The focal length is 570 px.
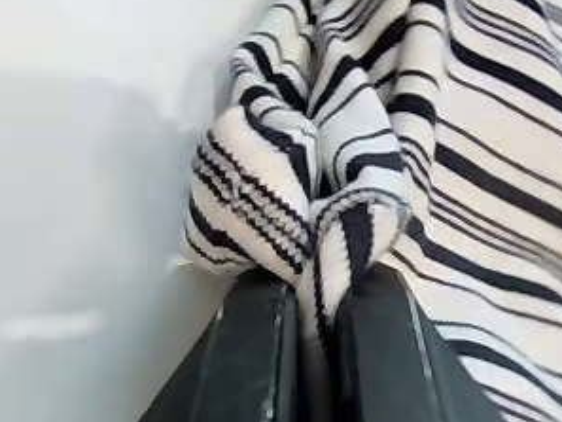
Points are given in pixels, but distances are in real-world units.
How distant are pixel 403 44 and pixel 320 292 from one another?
69 mm

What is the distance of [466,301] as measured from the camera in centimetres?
12.3

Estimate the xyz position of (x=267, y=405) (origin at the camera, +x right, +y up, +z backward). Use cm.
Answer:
(-0.1, -2.2, -6.3)

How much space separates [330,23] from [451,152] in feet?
0.133

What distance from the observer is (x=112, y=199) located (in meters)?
0.113

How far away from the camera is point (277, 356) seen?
68mm

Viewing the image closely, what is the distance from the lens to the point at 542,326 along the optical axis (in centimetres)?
13.4

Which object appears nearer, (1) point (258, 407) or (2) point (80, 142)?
(1) point (258, 407)

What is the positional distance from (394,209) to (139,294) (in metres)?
0.051

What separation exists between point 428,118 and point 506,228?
0.037m

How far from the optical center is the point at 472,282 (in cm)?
12.7

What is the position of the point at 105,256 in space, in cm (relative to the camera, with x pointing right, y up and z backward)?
(-3.2, -0.9, -10.9)

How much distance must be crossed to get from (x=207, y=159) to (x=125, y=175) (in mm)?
29

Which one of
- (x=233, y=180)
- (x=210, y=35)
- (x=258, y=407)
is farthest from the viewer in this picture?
(x=210, y=35)

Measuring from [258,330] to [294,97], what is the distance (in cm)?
6.2

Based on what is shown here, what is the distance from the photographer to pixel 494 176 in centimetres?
13.7

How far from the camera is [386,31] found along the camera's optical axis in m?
0.126

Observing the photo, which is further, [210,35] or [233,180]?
[210,35]

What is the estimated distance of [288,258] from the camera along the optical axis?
0.081 metres

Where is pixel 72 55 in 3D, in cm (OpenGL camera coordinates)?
(-4.1, 3.1, -12.1)

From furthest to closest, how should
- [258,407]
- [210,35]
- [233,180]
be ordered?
[210,35] → [233,180] → [258,407]

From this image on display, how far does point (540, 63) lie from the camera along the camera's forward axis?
0.487 feet
